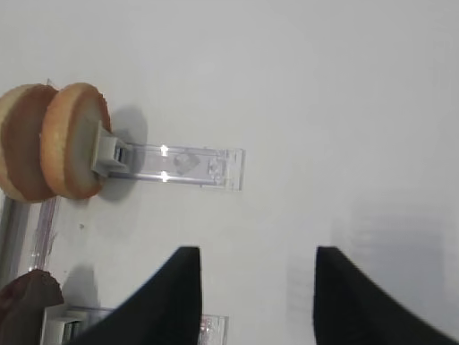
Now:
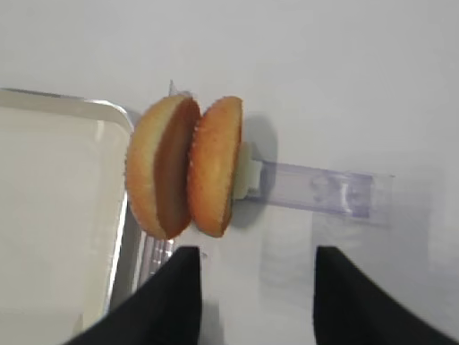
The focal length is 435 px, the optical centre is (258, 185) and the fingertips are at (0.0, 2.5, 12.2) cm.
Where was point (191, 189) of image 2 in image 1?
[41, 156]
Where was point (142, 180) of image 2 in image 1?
out of view
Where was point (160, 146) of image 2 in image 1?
[7, 119]
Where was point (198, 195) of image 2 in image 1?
[42, 159]
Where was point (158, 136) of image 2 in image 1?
[6, 111]
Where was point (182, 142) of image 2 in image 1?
[36, 121]
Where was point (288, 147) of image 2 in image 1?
[158, 131]
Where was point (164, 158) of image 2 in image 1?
[13, 130]
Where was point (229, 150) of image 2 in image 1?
[65, 119]
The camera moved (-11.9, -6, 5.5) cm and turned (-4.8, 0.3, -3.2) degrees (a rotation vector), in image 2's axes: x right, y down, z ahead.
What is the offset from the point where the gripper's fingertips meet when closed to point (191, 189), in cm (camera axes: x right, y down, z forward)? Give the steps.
Match in image 1: (41, 156)
Lens distortion: small
With the camera's turn undone = (41, 156) rotated by (4.8, -0.3, 3.2) degrees = (39, 107)
Parallax in x = 39 − 191 = -152 px
Pixels from centre = 39 − 258 = -219 px
Depth = (focal length × move right − pixels from centre × move ahead) / parallax = (435 × (-11.9) − (-219) × 5.5) / (-152) = (-5176.5 − (-1204.5)) / (-152) = -3972 / (-152) = 26.1 cm
Right of the camera = (x − centre x) × depth / focal length = (191 − 258) × 26.1 / 435 = -4.0 cm
Down from the camera = (y − centre y) × depth / focal length = (189 − 185) × 26.1 / 435 = 0.2 cm
From the fingertips = (right, down, depth) − fingertips = (-4.0, 0.2, 26.1) − (0.0, 2.5, 12.2) = (-4.0, -2.3, 13.9) cm
Between the fingers? no
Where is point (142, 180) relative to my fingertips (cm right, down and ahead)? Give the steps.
Match in image 1: out of view, so can't triangulate
Estimated depth ≈ 24.9 cm
Right of the camera = (x − centre x) × depth / focal length = (142 − 258) × 24.9 / 435 = -6.6 cm
Down from the camera = (y − centre y) × depth / focal length = (180 − 185) × 24.9 / 435 = -0.3 cm
From the fingertips = (right, down, depth) − fingertips = (-6.6, -0.3, 24.9) − (0.0, 2.5, 12.2) = (-6.6, -2.8, 12.7) cm
Between the fingers? no
